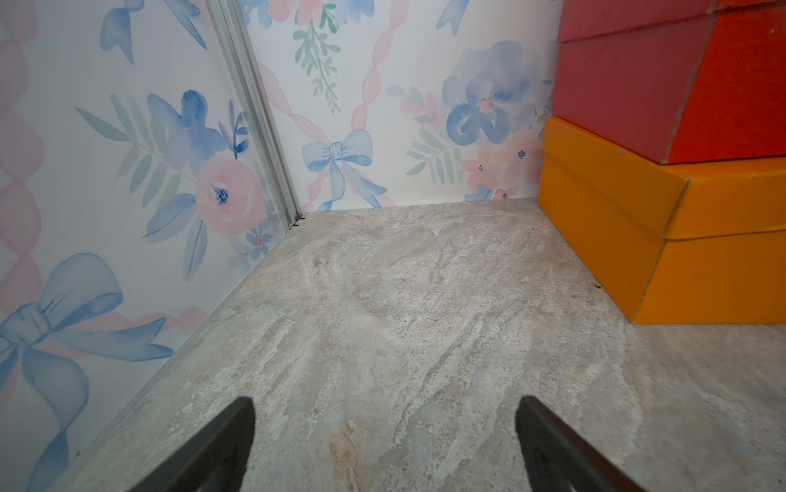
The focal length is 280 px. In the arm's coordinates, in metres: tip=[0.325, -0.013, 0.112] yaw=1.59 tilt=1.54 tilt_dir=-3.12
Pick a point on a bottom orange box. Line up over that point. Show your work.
Bottom orange box: pixel (680, 239)
Where the gripper would land: below the picture
Gap right in the picture ≈ 0.200 m
Gap up in the picture ≈ 0.109 m
Picture right, in the arm's axes = (cos(yaw), sin(yaw)) = (cos(1.59), sin(1.59)) = (-0.019, 1.000)
Picture up, in the arm's axes = (-sin(yaw), cos(yaw)) = (-1.000, -0.019)
Move = gap right · picture right + gap up · picture up = 0.200 · (-0.019, 1.000) + 0.109 · (-1.000, -0.019) = (-0.113, 0.198) m
Goal = tip + move = (0.325, -0.013) + (-0.113, 0.198) = (0.212, 0.185) m
Distance to move = √((-0.113)² + 0.198²) = 0.228 m
Already lined up (within 0.02 m)? 0.228 ≥ 0.02, so no
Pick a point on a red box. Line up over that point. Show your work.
Red box: pixel (663, 76)
Where the gripper would land: below the picture
Gap right in the picture ≈ 0.196 m
Gap up in the picture ≈ 0.152 m
Picture right, in the arm's axes = (cos(yaw), sin(yaw)) = (cos(1.59), sin(1.59)) = (-0.019, 1.000)
Picture up, in the arm's axes = (-sin(yaw), cos(yaw)) = (-1.000, -0.019)
Move = gap right · picture right + gap up · picture up = 0.196 · (-0.019, 1.000) + 0.152 · (-1.000, -0.019) = (-0.156, 0.193) m
Goal = tip + move = (0.325, -0.013) + (-0.156, 0.193) = (0.169, 0.180) m
Distance to move = √((-0.156)² + 0.193²) = 0.248 m
Already lined up (within 0.02 m)? 0.248 ≥ 0.02, so no
